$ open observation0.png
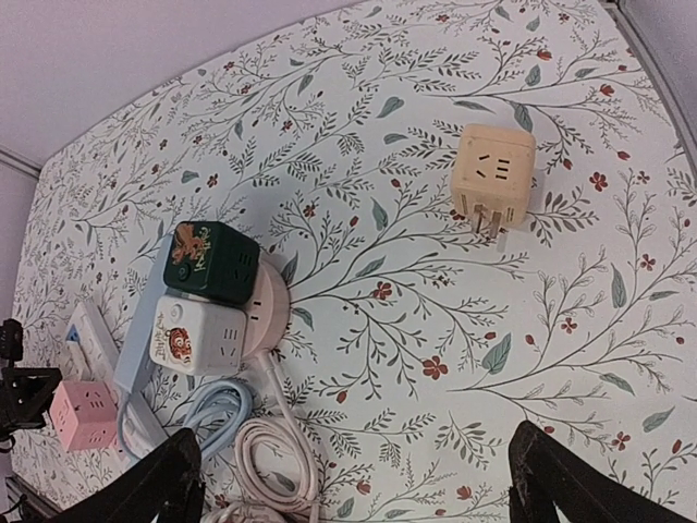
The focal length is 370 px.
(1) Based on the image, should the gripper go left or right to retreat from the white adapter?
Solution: Right
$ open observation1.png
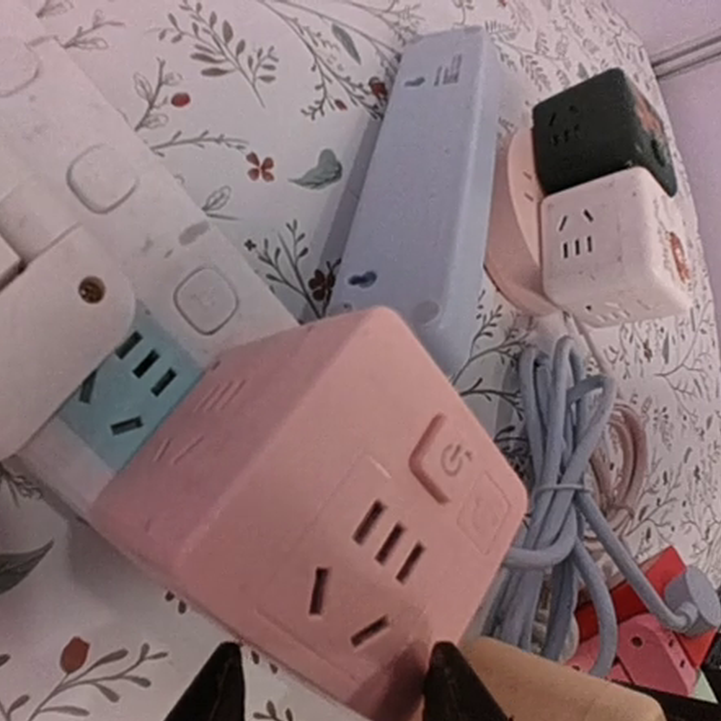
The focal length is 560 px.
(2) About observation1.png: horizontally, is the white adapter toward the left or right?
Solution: Right
